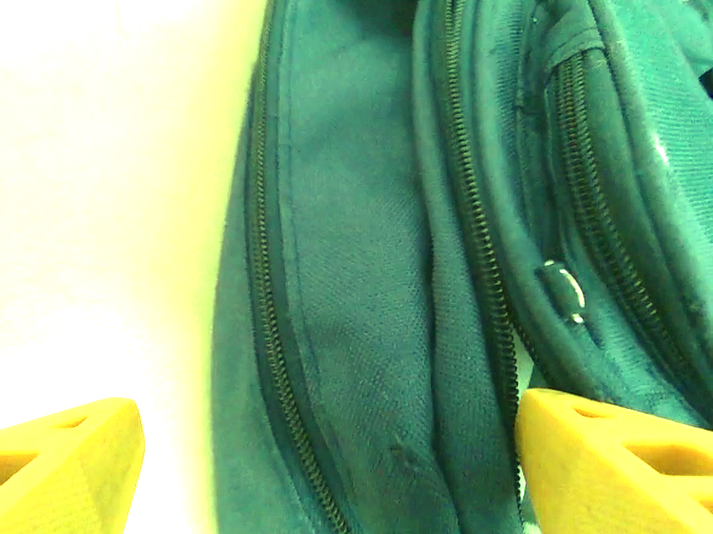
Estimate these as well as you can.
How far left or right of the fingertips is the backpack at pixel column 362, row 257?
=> 0.7 cm right
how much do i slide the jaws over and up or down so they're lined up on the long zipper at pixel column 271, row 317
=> 1.4 cm left, 0.7 cm up
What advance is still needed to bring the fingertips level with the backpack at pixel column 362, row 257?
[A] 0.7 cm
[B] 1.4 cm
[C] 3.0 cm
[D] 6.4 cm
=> C
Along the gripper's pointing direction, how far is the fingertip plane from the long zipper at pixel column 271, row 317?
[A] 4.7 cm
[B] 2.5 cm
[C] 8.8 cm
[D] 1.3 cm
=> B
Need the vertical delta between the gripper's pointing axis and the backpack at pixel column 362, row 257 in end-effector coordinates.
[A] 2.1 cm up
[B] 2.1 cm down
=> A
